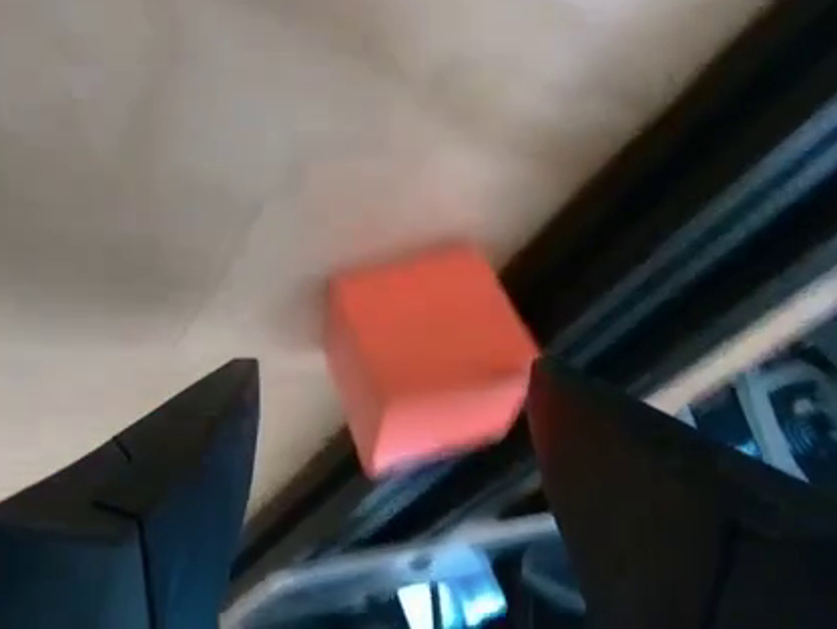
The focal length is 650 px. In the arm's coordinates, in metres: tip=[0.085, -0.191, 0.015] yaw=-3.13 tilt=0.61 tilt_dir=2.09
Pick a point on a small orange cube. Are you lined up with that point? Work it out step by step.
Small orange cube: at (426, 352)
Spot straight below the gripper: (379, 349)
Error right in the image ≈ 0.009 m
Error up in the image ≈ -0.003 m
Image right, in the arm's axes = (cos(yaw), sin(yaw)) = (cos(-3.13), sin(-3.13)) = (-1.000, -0.012)
Image up, in the arm's axes = (-sin(yaw), cos(yaw)) = (0.012, -1.000)
Move = error right · image right + error up · image up = 0.009 · (-1.000, -0.012) + (-0.003) · (0.012, -1.000) = (-0.009, 0.003) m
New position = tip + move = (0.085, -0.191) + (-0.009, 0.003) = (0.076, -0.188) m
Length of the move = √((-0.009)² + 0.003²) = 0.009 m
Lined up (within 0.02 m)? 0.009 < 0.02, so yes
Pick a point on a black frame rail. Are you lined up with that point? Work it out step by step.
Black frame rail: at (731, 167)
Spot straight below the gripper: (379, 349)
Error right in the image ≈ 0.062 m
Error up in the image ≈ 0.024 m
Image right, in the arm's axes = (cos(yaw), sin(yaw)) = (cos(-3.13), sin(-3.13)) = (-1.000, -0.012)
Image up, in the arm's axes = (-sin(yaw), cos(yaw)) = (0.012, -1.000)
Move = error right · image right + error up · image up = 0.062 · (-1.000, -0.012) + 0.024 · (0.012, -1.000) = (-0.062, -0.025) m
New position = tip + move = (0.085, -0.191) + (-0.062, -0.025) = (0.023, -0.216) m
Length of the move = √((-0.062)² + (-0.025)²) = 0.067 m
Lined up (within 0.02 m)? 0.067 ≥ 0.02, so no
